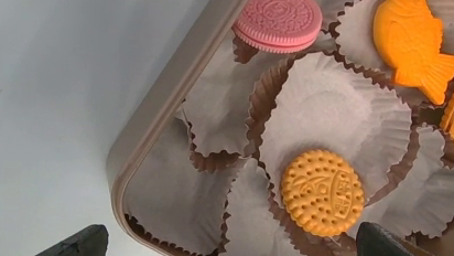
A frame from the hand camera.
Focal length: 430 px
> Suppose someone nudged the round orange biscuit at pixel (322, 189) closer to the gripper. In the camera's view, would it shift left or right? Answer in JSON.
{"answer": "left"}
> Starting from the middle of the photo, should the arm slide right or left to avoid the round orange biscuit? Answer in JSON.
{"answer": "left"}
